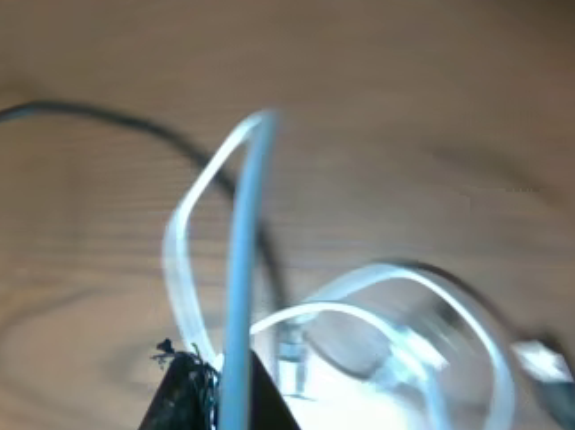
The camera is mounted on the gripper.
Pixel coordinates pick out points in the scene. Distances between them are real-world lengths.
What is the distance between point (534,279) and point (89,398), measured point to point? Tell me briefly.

That's roughly 23.5 centimetres.

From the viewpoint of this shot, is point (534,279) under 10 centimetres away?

No

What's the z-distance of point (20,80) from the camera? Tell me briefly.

Estimated at 31.0 centimetres.

